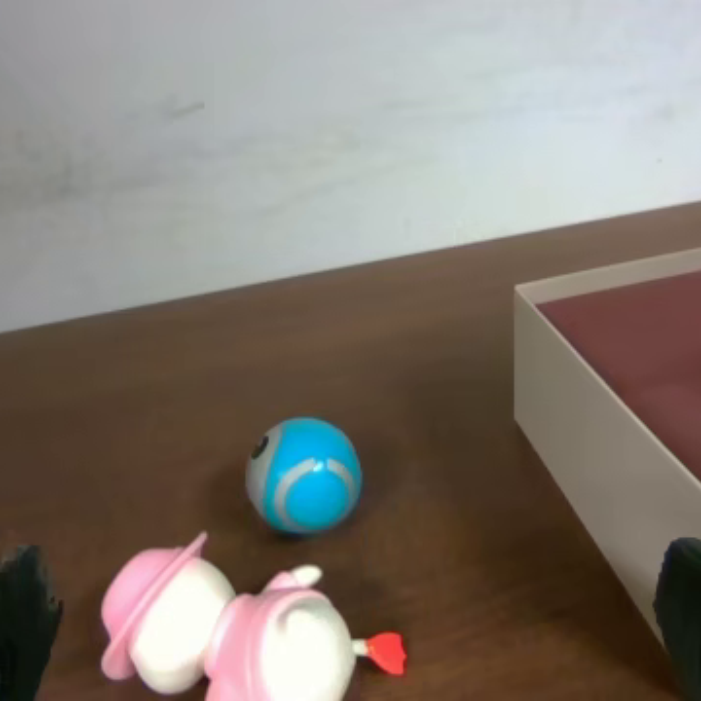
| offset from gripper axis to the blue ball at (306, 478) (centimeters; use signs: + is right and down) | (-2.6, 11.5) |
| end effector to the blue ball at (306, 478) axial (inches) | 6.9 |
